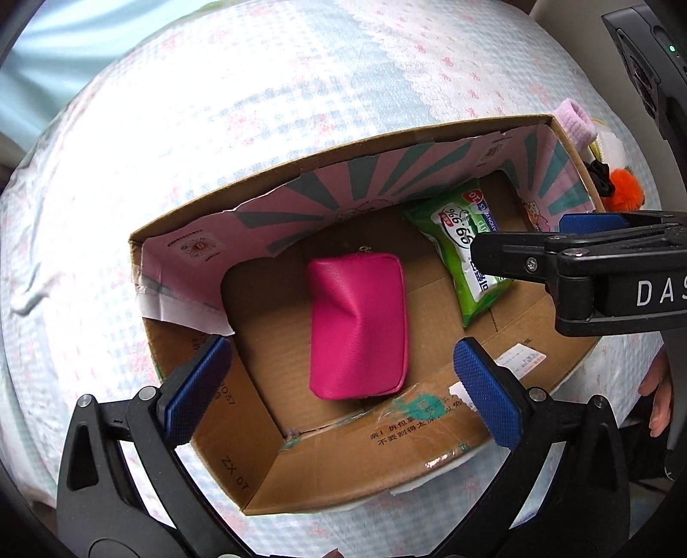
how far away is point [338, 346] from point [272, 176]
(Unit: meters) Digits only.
0.105
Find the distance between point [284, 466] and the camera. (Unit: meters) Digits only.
0.135
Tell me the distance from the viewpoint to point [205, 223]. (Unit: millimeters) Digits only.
130
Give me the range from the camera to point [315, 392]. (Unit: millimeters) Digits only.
158
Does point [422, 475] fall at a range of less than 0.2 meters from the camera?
Yes
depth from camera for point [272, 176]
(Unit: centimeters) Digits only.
12.5
